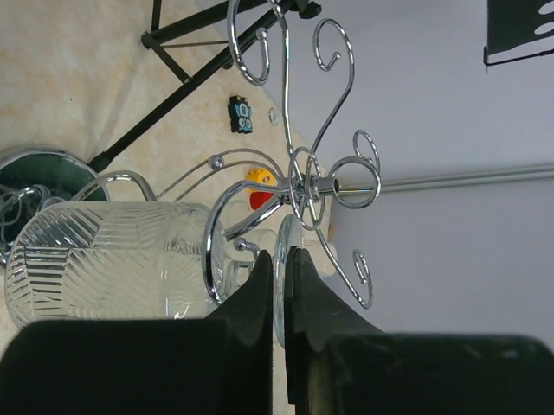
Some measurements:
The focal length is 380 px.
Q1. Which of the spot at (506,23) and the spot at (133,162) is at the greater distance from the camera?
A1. the spot at (133,162)

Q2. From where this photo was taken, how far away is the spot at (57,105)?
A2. roughly 434 mm

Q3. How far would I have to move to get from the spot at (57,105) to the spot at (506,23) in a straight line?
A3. roughly 518 mm

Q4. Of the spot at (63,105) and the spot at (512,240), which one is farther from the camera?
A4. the spot at (512,240)

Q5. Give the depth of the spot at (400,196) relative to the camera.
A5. roughly 1108 mm

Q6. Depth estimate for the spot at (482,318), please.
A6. roughly 876 mm

